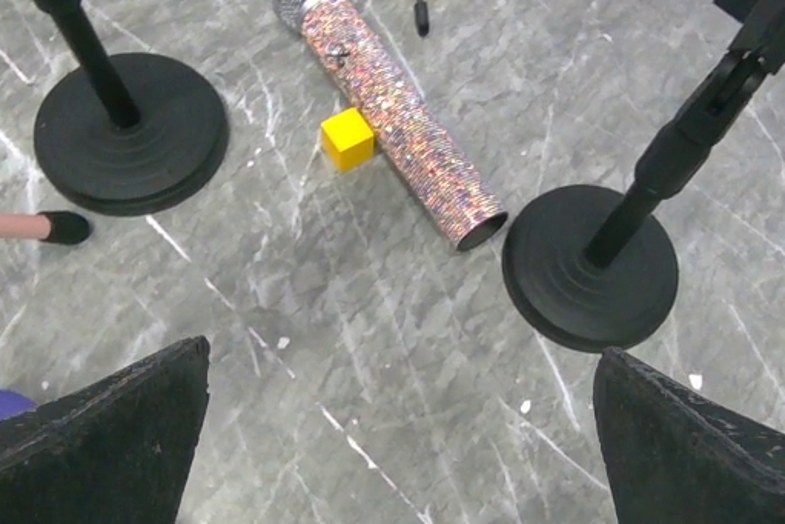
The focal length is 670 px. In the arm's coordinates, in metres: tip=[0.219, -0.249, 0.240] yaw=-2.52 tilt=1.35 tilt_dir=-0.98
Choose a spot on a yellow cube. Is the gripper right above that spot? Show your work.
Yellow cube: pixel (344, 131)
Where the gripper would land: (365, 498)
Gap right in the image ≈ -0.024 m
Gap up in the image ≈ 0.212 m
Image right, in the arm's axes = (cos(yaw), sin(yaw)) = (cos(-2.52), sin(-2.52)) = (-0.813, -0.582)
Image up, in the arm's axes = (-sin(yaw), cos(yaw)) = (0.582, -0.813)
Move = gap right · image right + gap up · image up = -0.024 · (-0.813, -0.582) + 0.212 · (0.582, -0.813) = (0.143, -0.158) m
New position = tip + move = (0.219, -0.249) + (0.143, -0.158) = (0.362, -0.407) m
Length of the move = √(0.143² + (-0.158)²) = 0.213 m
Lined up (within 0.02 m)? 0.213 ≥ 0.02, so no
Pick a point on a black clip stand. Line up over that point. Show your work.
Black clip stand: pixel (132, 123)
Where the gripper would land: (365, 498)
Gap right in the image ≈ -0.154 m
Gap up in the image ≈ 0.211 m
Image right, in the arm's axes = (cos(yaw), sin(yaw)) = (cos(-2.52), sin(-2.52)) = (-0.813, -0.582)
Image up, in the arm's axes = (-sin(yaw), cos(yaw)) = (0.582, -0.813)
Move = gap right · image right + gap up · image up = -0.154 · (-0.813, -0.582) + 0.211 · (0.582, -0.813) = (0.248, -0.082) m
New position = tip + move = (0.219, -0.249) + (0.248, -0.082) = (0.467, -0.331) m
Length of the move = √(0.248² + (-0.082)²) = 0.261 m
Lined up already (within 0.02 m)? 0.261 ≥ 0.02, so no
